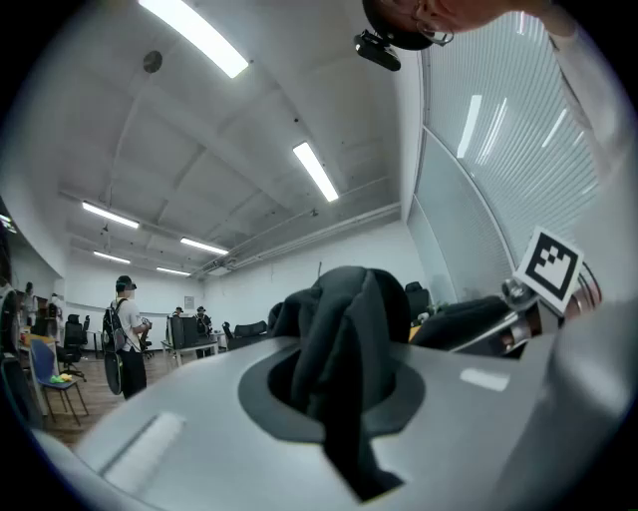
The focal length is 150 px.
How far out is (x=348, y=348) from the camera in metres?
0.102

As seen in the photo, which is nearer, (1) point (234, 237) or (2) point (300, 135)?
(2) point (300, 135)

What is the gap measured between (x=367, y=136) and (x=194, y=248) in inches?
224.51

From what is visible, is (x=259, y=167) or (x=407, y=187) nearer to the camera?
(x=407, y=187)

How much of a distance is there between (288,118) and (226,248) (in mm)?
4530

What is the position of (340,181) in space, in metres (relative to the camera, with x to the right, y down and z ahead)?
(0.422, -1.686, 3.241)

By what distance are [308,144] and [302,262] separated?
3.003 metres

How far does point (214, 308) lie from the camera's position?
17.064 ft

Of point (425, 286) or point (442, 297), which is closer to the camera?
point (442, 297)

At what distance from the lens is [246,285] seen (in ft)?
15.509

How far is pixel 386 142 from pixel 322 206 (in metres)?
2.252

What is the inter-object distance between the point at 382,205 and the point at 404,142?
2070mm

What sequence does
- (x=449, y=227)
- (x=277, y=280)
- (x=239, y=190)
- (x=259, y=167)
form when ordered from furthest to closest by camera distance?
(x=277, y=280)
(x=239, y=190)
(x=259, y=167)
(x=449, y=227)

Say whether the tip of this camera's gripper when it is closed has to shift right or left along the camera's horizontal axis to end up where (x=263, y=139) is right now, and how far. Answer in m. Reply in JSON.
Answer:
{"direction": "left", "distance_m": 0.984}

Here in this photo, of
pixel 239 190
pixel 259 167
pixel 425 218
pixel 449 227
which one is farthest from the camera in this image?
pixel 239 190

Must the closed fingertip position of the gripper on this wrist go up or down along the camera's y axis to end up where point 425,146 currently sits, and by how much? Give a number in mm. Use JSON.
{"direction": "up", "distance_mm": 1160}

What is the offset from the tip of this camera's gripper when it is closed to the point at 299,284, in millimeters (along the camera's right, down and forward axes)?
(-608, 761, 3831)

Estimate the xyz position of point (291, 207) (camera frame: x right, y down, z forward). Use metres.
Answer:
(-0.816, -1.272, 3.887)

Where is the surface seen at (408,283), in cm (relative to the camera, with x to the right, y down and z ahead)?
(177.7, 60.9, 283.1)

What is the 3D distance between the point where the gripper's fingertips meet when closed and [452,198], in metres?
1.630

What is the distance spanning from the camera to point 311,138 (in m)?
2.230

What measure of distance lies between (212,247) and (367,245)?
3.748 meters

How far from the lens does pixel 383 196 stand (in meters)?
3.485

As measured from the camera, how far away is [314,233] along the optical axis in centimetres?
341.7

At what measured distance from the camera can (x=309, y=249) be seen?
4.118m

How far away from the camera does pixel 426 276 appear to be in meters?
2.575

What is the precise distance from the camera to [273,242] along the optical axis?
14.850 ft
